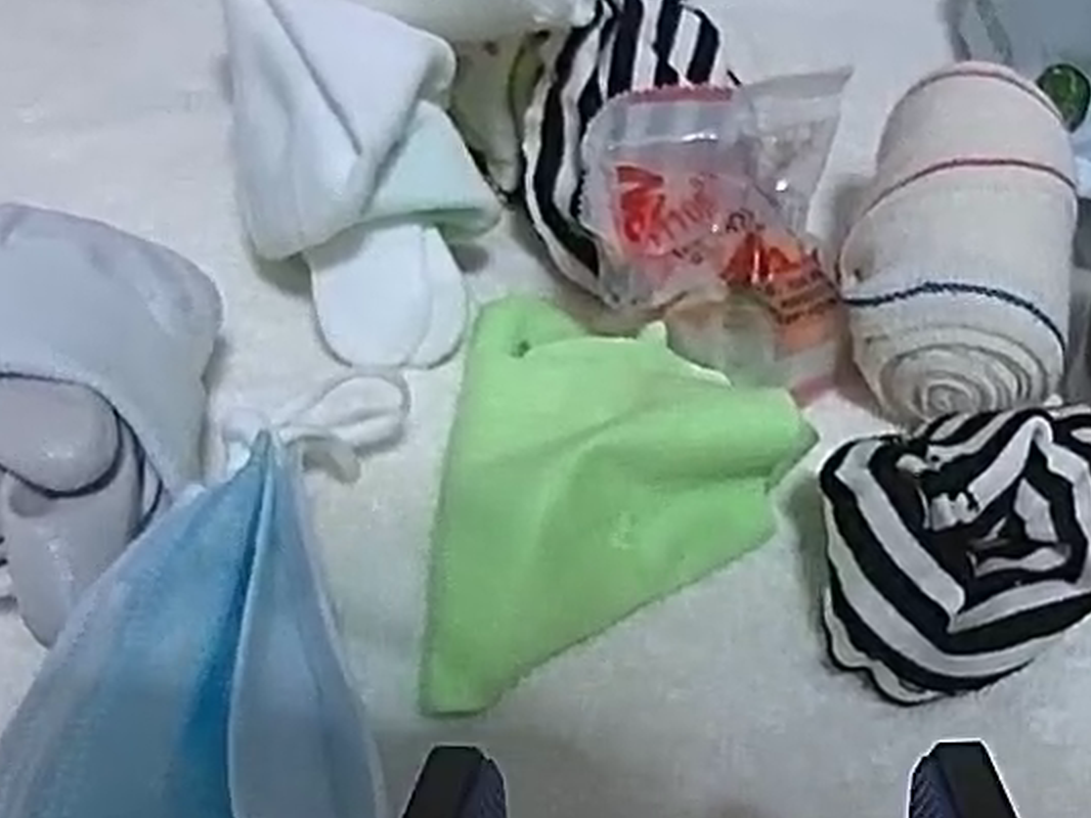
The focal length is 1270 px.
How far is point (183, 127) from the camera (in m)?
0.302
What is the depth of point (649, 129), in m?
0.239
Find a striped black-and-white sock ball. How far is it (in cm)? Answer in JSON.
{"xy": [958, 547], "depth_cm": 20.1}
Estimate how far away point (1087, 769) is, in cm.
20.2
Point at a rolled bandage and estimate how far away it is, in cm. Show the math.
Location: (958, 248)
Opposite edges: (840, 240), (1074, 249)
Size in the image = sqrt((1074 - 840)^2 + (249 - 240)^2) = 234 px
True size: about 4.7 cm
Distance from the camera = focal length * true size / size in the image = 1270 * 4.7 / 234 = 25.5 cm
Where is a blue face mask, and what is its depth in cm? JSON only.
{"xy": [179, 722], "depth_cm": 14.9}
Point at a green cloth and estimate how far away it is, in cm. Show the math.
Location: (590, 497)
Opposite edges: (436, 498), (741, 558)
Size in the image = sqrt((741 - 436)^2 + (558 - 498)^2) = 311 px
True size: about 5.5 cm
Distance from the camera = focal length * true size / size in the image = 1270 * 5.5 / 311 = 22.5 cm
